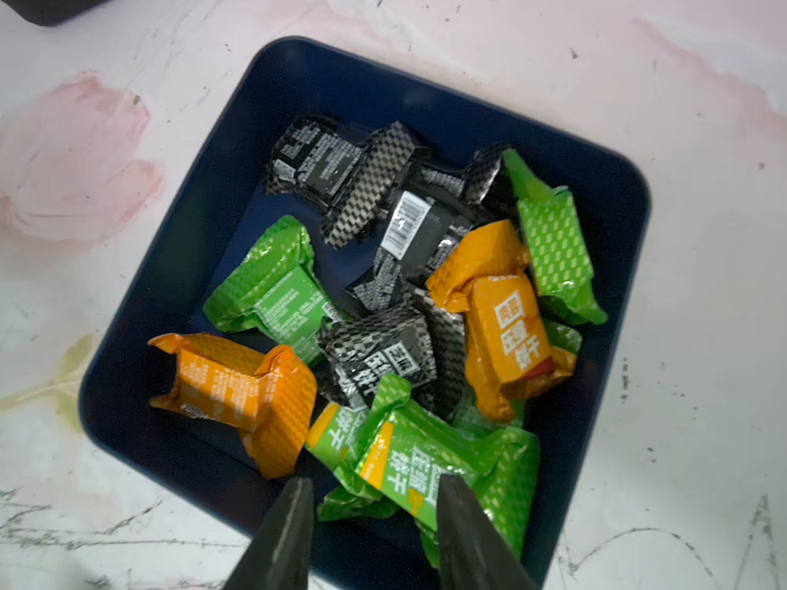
<question>how far forward must the claw go to be level with the orange packet at (x=252, y=391)
I need it in centimeters. Digits only.</question>
<answer>6.7</answer>
<question>Need to align with the green packet at (x=565, y=271): what's my horizontal and vertical correction (centimeters)? Digits only. Count right and up as positive.</question>
<answer>[+7.9, +2.5]</answer>
<question>Does the extended centerline of the gripper come within 3cm of the orange packet at (x=252, y=391)? Write 1 for yes and 0 for no.</question>
<answer>0</answer>
<question>5cm forward along the gripper axis — would that still leave it short of the green packet at (x=565, y=271)? Write 1 for yes and 0 for no.</question>
<answer>1</answer>
